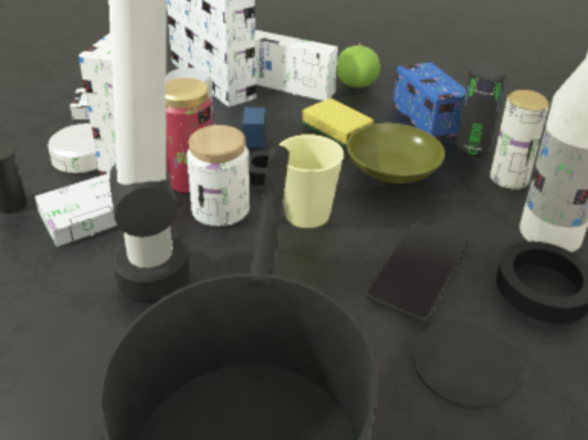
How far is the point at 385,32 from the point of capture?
1296 millimetres

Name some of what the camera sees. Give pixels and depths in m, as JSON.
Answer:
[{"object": "jar", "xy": [219, 174], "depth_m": 0.719}, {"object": "box", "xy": [77, 210], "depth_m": 0.756}, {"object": "sponge", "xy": [335, 121], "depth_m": 0.929}, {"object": "block", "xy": [254, 126], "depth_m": 0.896}]

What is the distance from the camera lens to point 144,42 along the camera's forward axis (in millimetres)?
512

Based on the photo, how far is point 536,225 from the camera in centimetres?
73.8

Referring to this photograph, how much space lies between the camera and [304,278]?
2.315 ft

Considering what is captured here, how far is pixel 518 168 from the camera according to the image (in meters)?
0.816

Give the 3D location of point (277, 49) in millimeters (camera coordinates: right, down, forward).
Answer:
(-29, -295, 1021)

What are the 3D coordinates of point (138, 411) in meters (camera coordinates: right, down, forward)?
(-0.129, 0.156, 0.544)

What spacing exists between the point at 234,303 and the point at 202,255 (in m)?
0.183

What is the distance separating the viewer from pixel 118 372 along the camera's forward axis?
0.492 meters

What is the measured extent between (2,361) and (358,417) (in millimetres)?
342

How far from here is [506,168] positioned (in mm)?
823

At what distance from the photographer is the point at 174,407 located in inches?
22.68
